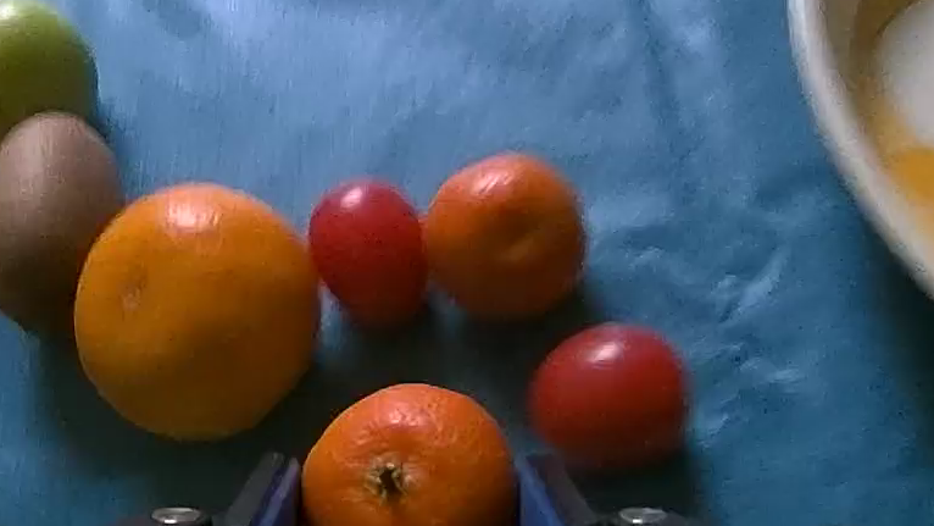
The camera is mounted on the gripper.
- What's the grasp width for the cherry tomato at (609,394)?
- 1.3 inches
